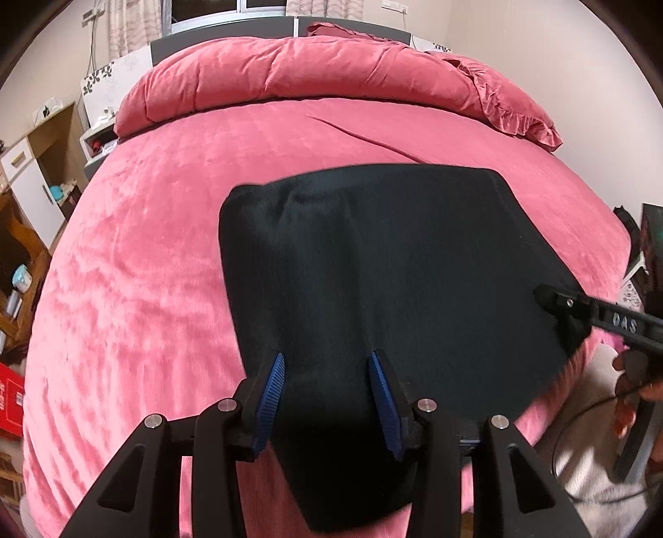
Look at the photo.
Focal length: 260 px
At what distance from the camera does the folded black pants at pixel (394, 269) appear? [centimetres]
Close to 15.5 cm.
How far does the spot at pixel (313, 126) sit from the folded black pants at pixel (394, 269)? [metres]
Around 0.364 m, point to point.
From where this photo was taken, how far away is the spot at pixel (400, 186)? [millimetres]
Maybe 189 mm.
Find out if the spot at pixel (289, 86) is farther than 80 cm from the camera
no
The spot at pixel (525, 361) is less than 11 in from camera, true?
yes
